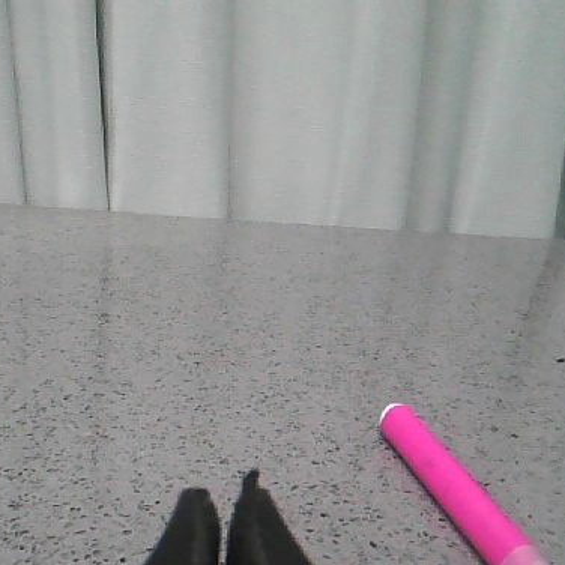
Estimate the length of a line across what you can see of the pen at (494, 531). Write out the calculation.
True size ≈ 1.6 cm
Edge pixels: (475, 549), (510, 518)
Size in the image = √((510 − 475)² + (549 − 518)²) = 47 px
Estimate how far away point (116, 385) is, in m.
0.350
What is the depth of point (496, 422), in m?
0.342
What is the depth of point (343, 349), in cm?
40.9
